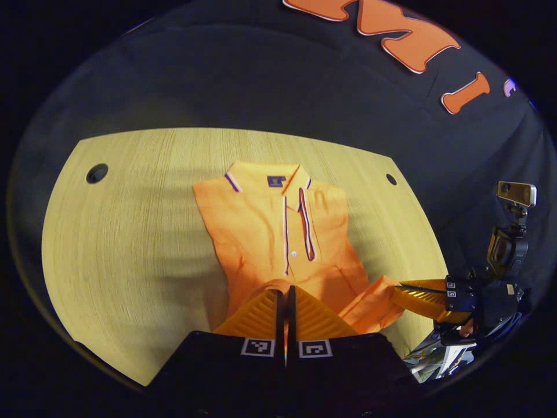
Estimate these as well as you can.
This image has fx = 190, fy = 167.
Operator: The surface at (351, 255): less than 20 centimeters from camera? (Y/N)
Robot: N
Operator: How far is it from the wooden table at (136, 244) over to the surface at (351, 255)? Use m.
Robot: About 0.401 meters
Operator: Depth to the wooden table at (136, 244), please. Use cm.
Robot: About 23.4 centimeters
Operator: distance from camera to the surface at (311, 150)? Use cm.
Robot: About 51.4 centimeters
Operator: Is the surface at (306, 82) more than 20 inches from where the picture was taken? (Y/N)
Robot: N
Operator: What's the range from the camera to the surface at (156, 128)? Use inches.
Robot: About 13.9 inches
